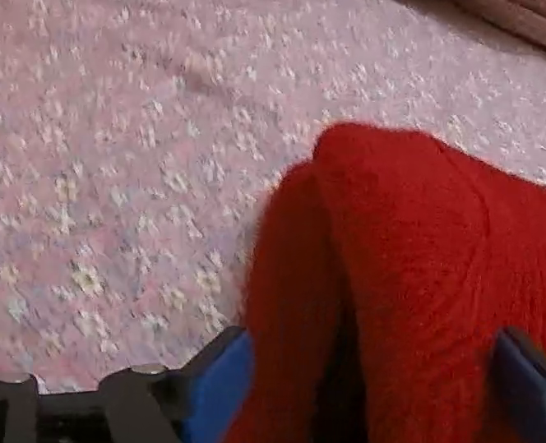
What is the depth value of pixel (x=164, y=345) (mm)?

around 211 mm

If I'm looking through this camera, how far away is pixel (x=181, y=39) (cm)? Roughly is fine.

around 35 cm

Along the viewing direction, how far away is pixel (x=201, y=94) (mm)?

around 322 mm

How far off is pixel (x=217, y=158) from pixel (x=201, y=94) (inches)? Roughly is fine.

around 2 in

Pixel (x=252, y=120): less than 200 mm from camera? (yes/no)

no

